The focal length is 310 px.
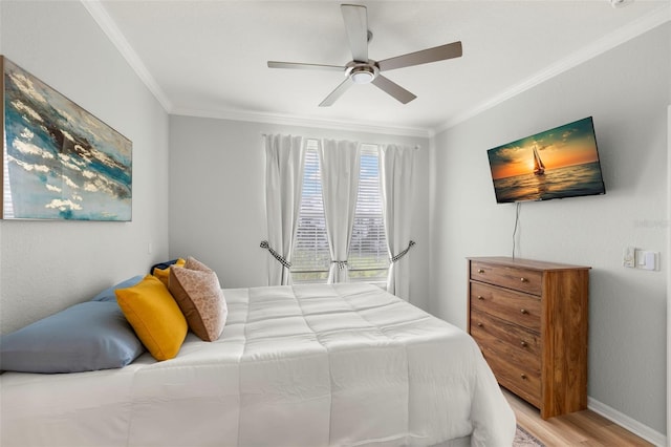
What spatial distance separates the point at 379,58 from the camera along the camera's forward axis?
99.9 inches

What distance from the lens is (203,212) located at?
370 centimetres

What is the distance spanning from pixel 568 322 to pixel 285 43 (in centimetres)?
298

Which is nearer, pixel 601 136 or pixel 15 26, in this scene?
pixel 15 26

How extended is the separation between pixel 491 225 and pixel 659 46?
1866 mm

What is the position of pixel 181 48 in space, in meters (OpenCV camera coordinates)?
(-1.21, -1.37, 2.42)

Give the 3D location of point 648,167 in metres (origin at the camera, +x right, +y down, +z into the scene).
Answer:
(2.10, -0.38, 2.06)

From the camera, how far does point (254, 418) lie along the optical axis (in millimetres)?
1308

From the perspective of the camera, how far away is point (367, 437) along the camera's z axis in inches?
56.2

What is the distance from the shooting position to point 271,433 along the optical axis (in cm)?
132

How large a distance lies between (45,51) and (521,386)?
367cm

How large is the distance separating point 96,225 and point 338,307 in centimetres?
169

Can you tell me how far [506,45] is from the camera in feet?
7.68

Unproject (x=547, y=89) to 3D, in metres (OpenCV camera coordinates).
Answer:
(1.90, -1.19, 2.75)

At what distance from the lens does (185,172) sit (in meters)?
3.66

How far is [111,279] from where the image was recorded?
85.6 inches

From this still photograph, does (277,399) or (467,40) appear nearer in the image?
(277,399)

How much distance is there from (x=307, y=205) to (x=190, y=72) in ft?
6.35

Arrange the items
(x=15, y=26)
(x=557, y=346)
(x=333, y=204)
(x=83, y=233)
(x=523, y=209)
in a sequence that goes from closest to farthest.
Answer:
(x=15, y=26)
(x=83, y=233)
(x=557, y=346)
(x=523, y=209)
(x=333, y=204)

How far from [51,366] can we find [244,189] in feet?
9.20

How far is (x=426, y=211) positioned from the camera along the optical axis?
14.8 ft

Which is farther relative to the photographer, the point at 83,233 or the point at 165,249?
the point at 165,249

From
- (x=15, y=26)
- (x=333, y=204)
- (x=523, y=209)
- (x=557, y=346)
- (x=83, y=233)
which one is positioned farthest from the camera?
(x=333, y=204)
